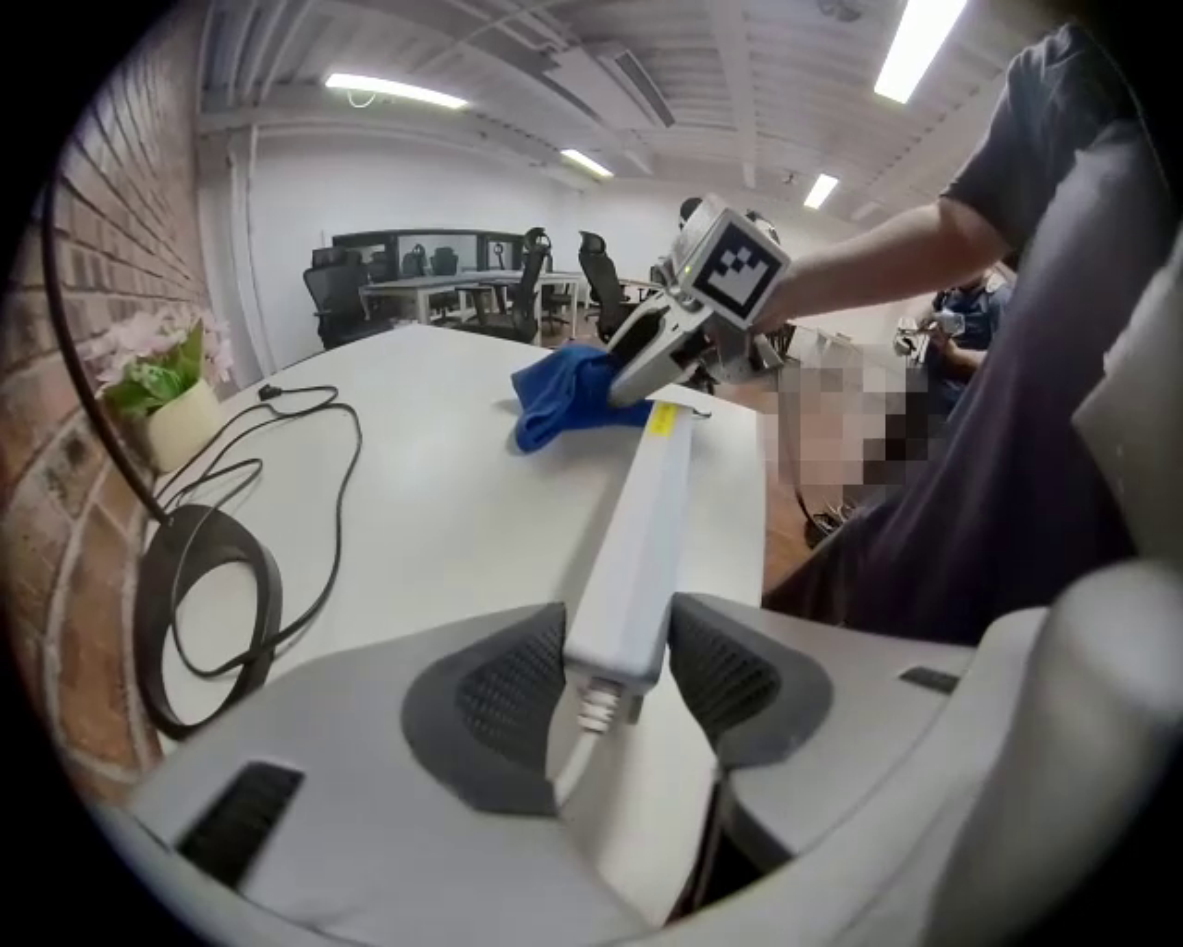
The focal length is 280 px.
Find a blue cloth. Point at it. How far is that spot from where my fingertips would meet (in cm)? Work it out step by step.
Where the fingertips would meet: at (633, 589), depth ≈ 11.0 cm
Blue cloth: at (561, 389), depth ≈ 25.1 cm
Forward = object depth − fingertip depth = 25.1 − 11.0 = 14.1 cm
Right of the fingertips ≈ -5.8 cm
Down from the fingertips ≈ -12.0 cm
Straight-line distance = √(forward² + right² + down²) = √(14.1² + (-5.8)² + (-12.0)²) = 19.4 cm
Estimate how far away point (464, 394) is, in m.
0.304
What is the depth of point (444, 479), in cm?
19.5
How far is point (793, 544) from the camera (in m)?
1.148
